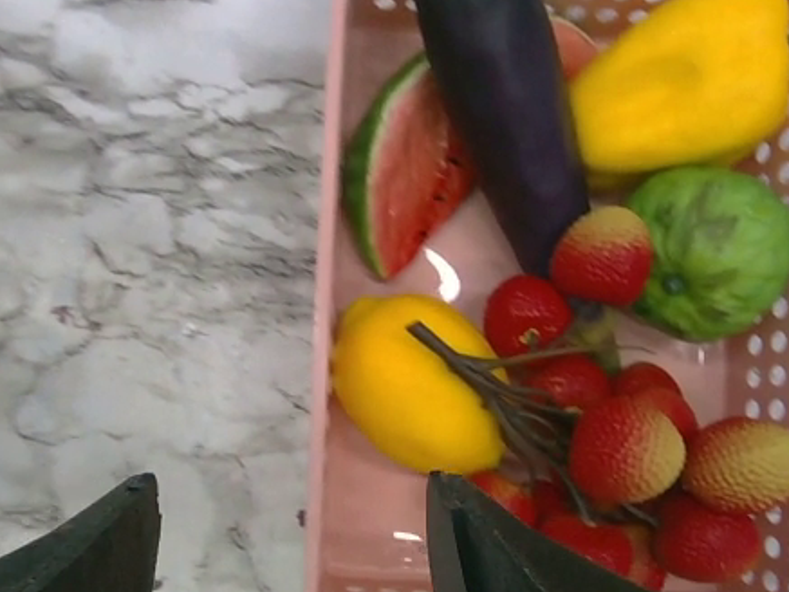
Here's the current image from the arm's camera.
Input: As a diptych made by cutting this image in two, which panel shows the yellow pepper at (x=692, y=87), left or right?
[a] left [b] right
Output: b
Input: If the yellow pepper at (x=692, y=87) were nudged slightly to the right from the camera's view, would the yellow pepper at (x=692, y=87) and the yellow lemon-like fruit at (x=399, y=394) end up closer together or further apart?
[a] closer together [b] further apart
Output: b
